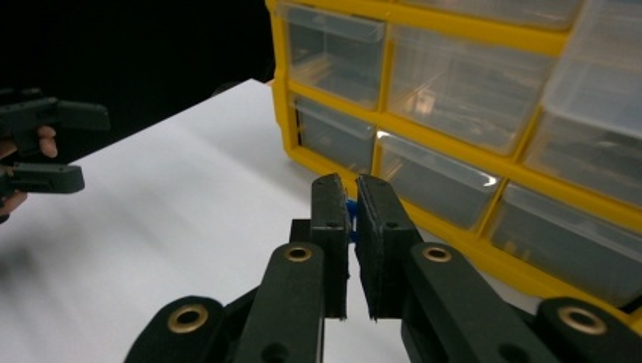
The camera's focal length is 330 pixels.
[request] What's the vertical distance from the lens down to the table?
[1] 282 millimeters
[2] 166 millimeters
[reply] [1]
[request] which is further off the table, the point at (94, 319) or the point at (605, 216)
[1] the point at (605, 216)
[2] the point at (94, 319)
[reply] [1]
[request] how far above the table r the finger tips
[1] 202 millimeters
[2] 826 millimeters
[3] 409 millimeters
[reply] [1]
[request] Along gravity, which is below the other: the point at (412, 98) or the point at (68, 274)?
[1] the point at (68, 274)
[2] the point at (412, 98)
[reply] [1]
